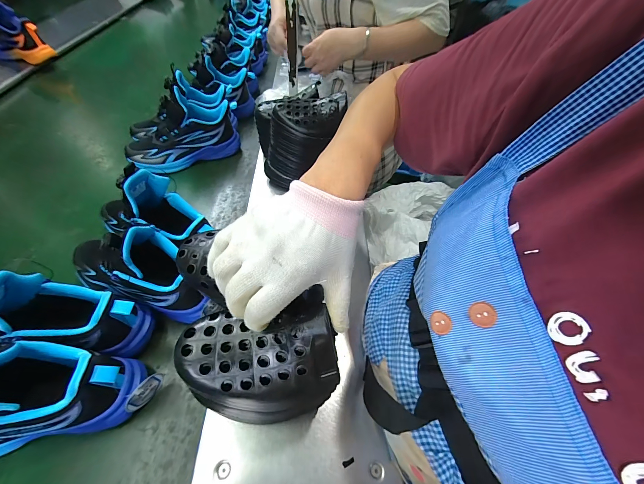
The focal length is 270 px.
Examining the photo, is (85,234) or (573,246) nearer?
(573,246)

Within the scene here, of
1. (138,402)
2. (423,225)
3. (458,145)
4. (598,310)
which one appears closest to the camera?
(598,310)

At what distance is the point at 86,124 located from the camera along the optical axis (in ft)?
3.236

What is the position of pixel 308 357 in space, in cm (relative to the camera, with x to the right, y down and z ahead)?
(-1.2, 9.9, 23.5)

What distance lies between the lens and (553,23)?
0.175 m

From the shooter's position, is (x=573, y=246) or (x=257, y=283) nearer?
(x=573, y=246)

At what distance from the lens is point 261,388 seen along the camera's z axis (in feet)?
0.778

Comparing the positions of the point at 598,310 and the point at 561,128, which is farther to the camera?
the point at 561,128

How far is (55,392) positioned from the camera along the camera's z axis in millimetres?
348

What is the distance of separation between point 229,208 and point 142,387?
357 millimetres

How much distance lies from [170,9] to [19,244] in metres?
2.212

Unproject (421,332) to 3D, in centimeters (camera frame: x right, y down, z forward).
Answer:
(9.9, 9.1, 27.2)

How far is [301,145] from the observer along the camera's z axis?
51.2 centimetres

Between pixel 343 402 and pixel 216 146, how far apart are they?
0.609 m

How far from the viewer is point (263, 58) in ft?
3.518

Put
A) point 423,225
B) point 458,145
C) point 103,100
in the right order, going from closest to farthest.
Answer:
point 458,145 → point 423,225 → point 103,100

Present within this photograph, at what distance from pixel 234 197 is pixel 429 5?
1.888 feet

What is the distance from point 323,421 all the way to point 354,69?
2.694 feet

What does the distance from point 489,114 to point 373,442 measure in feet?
1.210

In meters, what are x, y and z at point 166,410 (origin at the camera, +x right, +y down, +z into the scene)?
(-0.203, 0.220, 0.355)

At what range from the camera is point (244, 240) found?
0.691ft

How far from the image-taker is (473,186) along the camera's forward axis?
0.725 feet

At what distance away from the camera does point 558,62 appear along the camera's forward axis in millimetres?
165
